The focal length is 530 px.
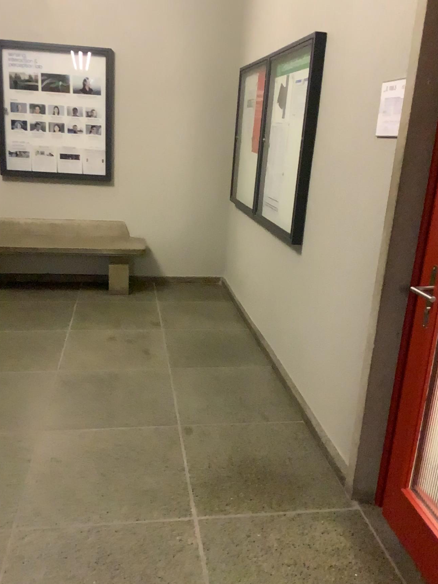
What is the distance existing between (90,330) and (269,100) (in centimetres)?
211

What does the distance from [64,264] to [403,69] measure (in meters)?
3.46

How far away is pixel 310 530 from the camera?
2.11 m

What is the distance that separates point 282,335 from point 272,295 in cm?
35

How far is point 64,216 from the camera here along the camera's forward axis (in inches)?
193

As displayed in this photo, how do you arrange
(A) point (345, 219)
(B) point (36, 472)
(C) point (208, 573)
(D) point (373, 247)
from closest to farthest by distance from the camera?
(C) point (208, 573)
(D) point (373, 247)
(B) point (36, 472)
(A) point (345, 219)

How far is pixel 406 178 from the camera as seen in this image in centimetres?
194

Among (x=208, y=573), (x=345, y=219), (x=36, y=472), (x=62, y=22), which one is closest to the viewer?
(x=208, y=573)

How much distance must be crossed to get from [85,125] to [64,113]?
203 millimetres

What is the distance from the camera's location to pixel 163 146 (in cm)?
491

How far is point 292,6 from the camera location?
329cm

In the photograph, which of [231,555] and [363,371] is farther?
[363,371]

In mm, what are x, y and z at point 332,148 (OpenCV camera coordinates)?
(569, -717, 2661)

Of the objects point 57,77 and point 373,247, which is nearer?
point 373,247

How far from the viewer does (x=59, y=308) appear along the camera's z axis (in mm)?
4333

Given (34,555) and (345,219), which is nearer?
(34,555)

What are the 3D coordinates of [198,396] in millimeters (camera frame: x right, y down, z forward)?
(-116, 601, 3093)

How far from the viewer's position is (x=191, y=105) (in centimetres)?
488

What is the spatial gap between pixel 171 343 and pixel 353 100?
2076 mm

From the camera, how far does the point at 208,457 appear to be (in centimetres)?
253

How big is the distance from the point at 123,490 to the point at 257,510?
0.56 m

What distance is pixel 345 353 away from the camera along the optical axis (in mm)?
2487

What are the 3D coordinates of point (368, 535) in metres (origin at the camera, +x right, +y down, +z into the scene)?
(0.58, 0.95, 2.11)
